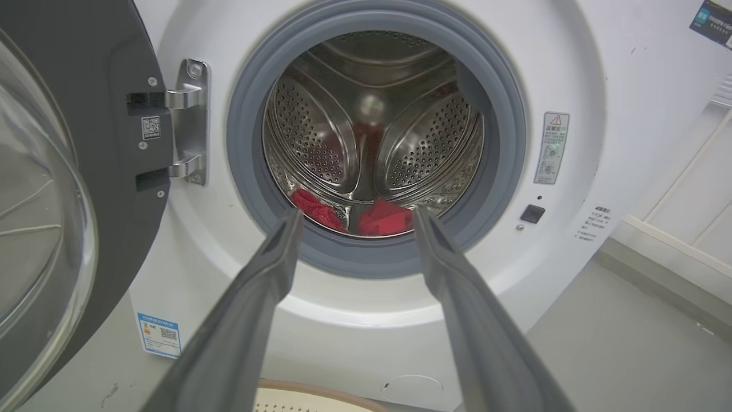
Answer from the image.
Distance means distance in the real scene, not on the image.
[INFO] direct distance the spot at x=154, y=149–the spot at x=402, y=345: 43.4 cm
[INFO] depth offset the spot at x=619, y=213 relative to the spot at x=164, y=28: 6.9 cm
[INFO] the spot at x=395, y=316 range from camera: 44.0 cm
